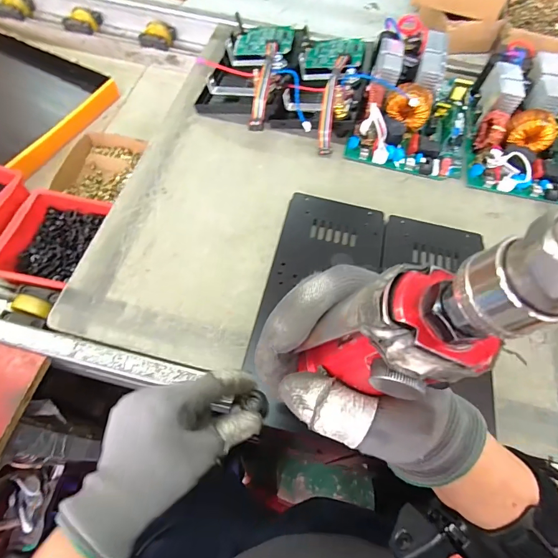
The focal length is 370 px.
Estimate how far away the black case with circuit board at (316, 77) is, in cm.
55.4
